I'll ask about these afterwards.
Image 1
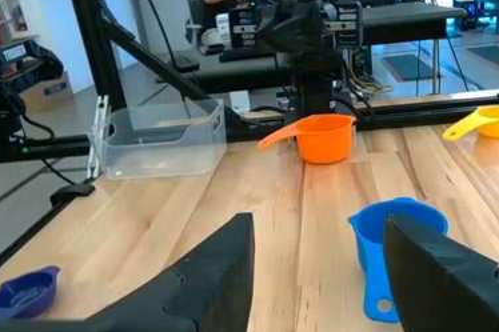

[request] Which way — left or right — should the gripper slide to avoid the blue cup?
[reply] left
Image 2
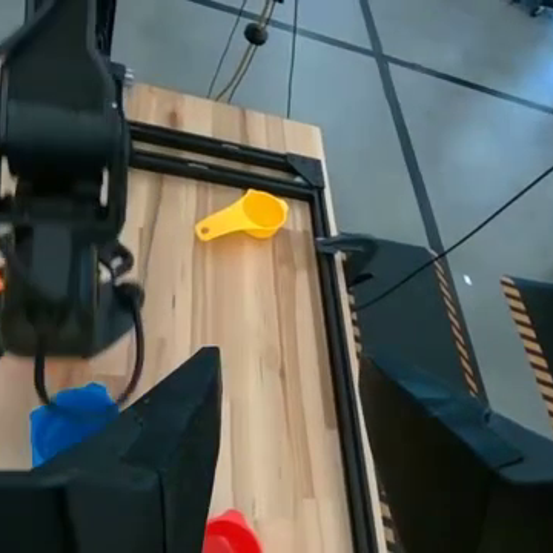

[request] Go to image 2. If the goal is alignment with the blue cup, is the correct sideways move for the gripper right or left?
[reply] left
